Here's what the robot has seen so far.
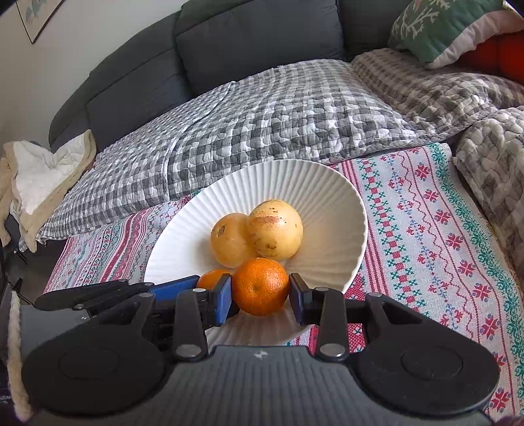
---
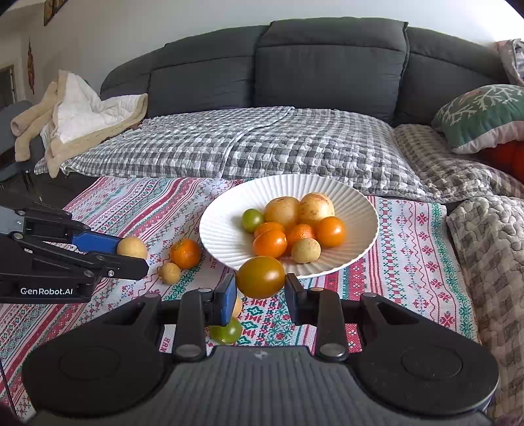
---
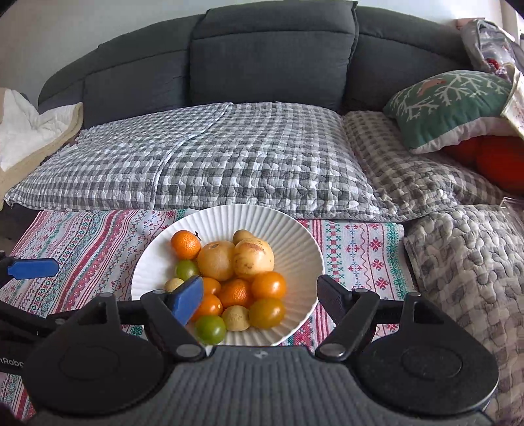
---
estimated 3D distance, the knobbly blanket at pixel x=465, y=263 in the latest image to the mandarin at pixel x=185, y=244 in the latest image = 32.6cm
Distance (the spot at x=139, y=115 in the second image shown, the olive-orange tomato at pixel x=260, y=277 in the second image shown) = 123.9cm
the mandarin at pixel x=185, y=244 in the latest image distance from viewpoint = 27.1cm
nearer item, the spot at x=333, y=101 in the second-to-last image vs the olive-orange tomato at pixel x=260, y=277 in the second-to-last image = the olive-orange tomato at pixel x=260, y=277 in the second-to-last image
